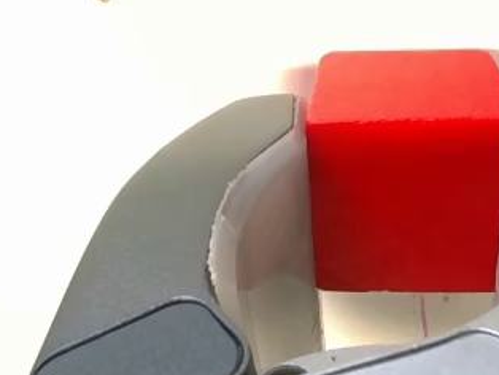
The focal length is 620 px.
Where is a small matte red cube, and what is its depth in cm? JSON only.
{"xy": [410, 169], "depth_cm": 11.2}
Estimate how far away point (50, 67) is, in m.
0.161
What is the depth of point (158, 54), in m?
0.155
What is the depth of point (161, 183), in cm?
9.5
